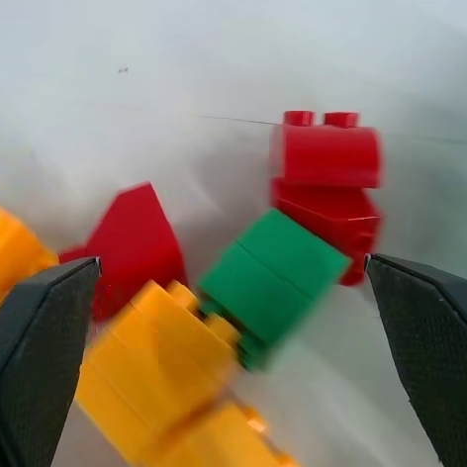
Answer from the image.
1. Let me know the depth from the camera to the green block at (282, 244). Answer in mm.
~119 millimeters
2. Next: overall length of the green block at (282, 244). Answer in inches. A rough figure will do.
~1 inch
